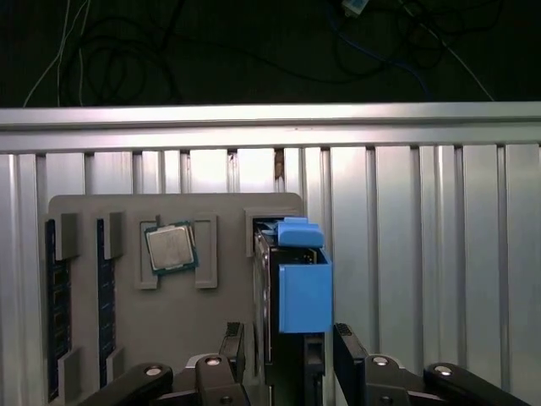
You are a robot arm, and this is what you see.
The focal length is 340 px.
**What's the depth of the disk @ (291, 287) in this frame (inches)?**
5.0 inches.

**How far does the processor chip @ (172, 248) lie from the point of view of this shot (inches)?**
10.3 inches.

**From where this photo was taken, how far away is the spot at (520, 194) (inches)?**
11.7 inches.

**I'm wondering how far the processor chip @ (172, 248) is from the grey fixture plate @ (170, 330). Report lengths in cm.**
7.1 centimeters.

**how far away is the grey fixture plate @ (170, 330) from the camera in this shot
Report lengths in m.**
0.275 meters.

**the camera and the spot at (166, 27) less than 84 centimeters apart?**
No.

